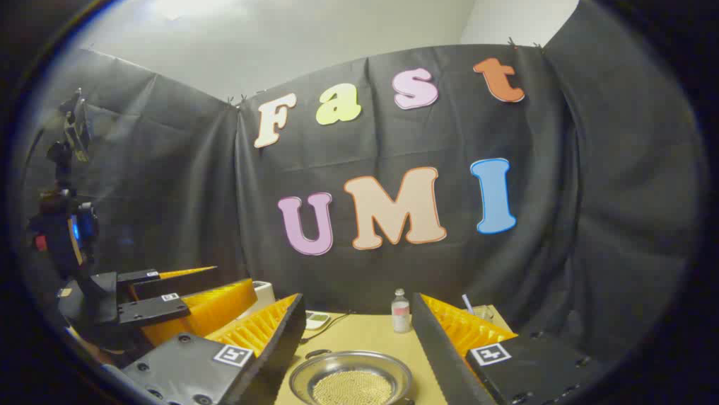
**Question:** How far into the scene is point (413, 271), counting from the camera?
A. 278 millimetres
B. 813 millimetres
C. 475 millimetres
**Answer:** B

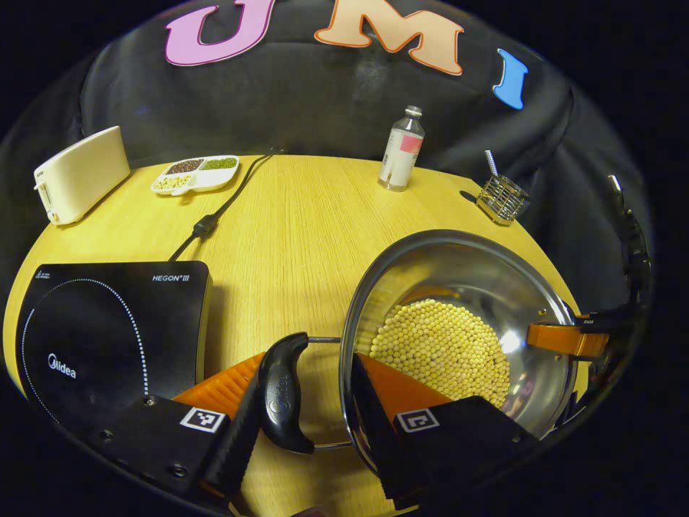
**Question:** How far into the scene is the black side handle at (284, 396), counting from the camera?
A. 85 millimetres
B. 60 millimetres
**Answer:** A

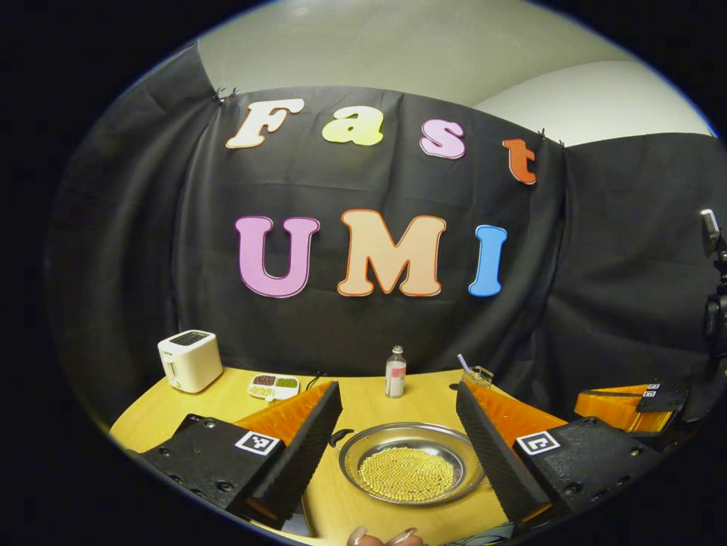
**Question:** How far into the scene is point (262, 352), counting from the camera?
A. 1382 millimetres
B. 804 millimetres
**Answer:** B

